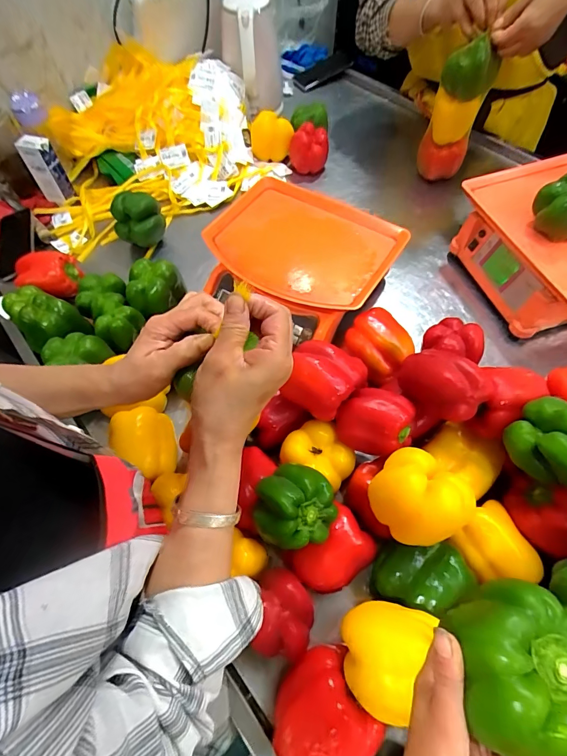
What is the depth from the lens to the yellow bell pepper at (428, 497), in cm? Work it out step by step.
Edge pixels: (385, 461), (466, 524)
Physical size across the view ≈ 11.0 cm
Apparent size = sqrt((466 - 385)^2 + (524 - 461)^2) = 103 px
Focal length ≈ 380 px
Depth = focal length * physical size / apparent size = 380 * 11.0 / 103 = 40.6 cm
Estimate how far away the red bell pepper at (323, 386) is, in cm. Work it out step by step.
Edge pixels: (298, 345), (361, 386)
Physical size across the view ≈ 9.5 cm
Apparent size = sqrt((361 - 298)^2 + (386 - 345)^2) = 75 px
Depth = focal length * physical size / apparent size = 380 * 9.5 / 75 = 48.1 cm
